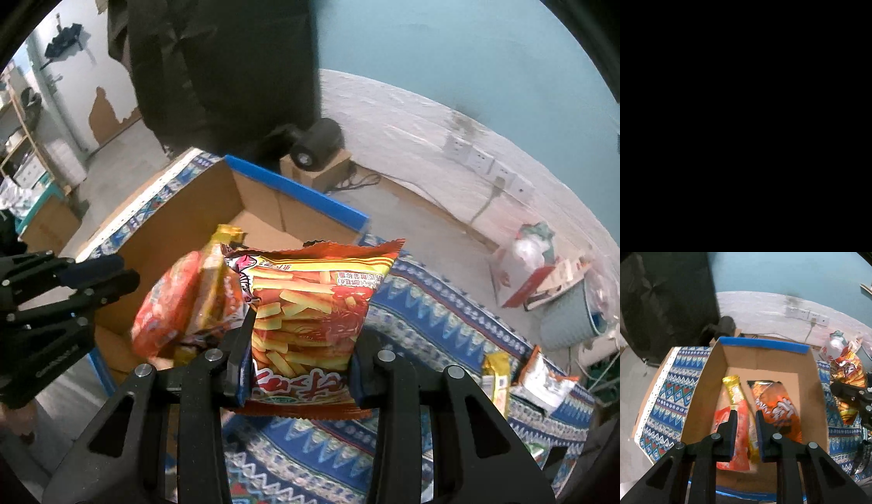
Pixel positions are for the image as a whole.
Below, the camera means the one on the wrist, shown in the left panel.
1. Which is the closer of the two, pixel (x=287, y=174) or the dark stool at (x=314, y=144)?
The dark stool at (x=314, y=144)
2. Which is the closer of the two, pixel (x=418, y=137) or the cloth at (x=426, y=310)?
The cloth at (x=426, y=310)
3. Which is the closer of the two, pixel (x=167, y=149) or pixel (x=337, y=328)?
Pixel (x=337, y=328)
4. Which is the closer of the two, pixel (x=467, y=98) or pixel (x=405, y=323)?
Pixel (x=405, y=323)
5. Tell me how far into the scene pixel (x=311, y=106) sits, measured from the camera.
31.1 inches
